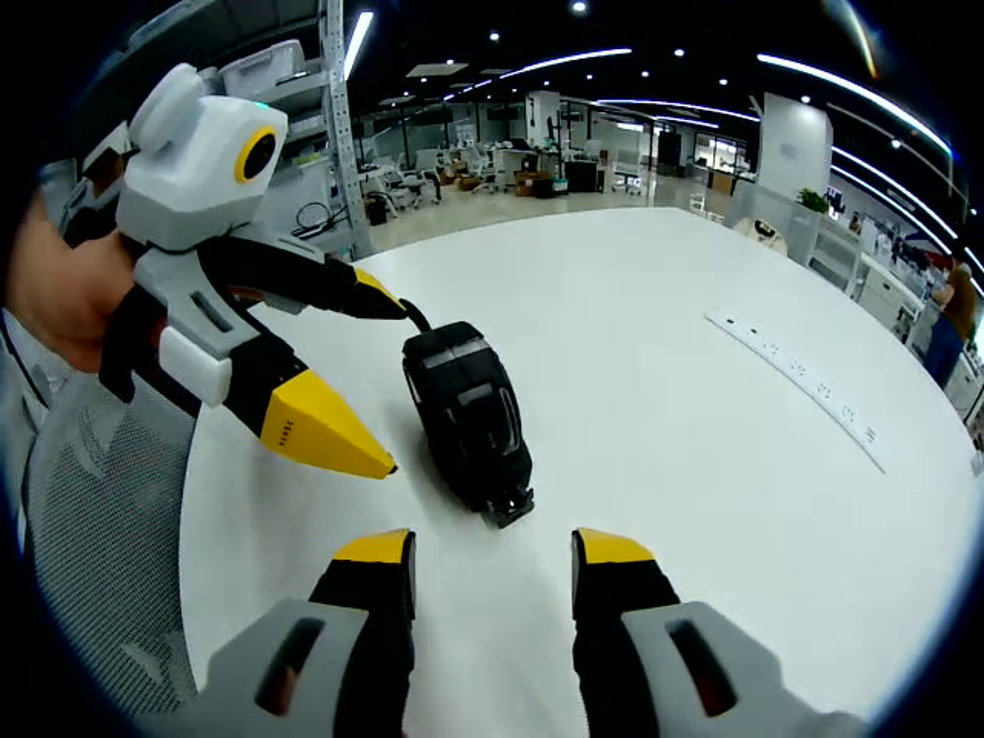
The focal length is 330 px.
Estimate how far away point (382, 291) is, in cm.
20.0
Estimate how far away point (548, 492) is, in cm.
18.6
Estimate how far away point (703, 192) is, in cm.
421.7
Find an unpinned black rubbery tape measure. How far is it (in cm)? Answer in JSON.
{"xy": [465, 414], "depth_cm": 14.6}
